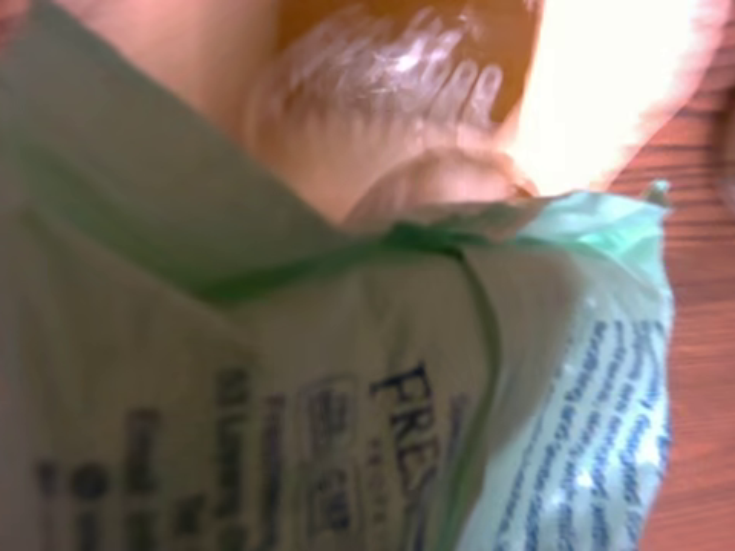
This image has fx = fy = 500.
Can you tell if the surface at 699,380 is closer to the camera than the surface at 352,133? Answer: no
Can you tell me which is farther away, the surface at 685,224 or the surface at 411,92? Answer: the surface at 685,224
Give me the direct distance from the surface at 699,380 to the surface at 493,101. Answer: 163 mm
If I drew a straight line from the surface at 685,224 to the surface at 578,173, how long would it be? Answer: 52 mm
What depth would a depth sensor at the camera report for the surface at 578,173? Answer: 186 mm
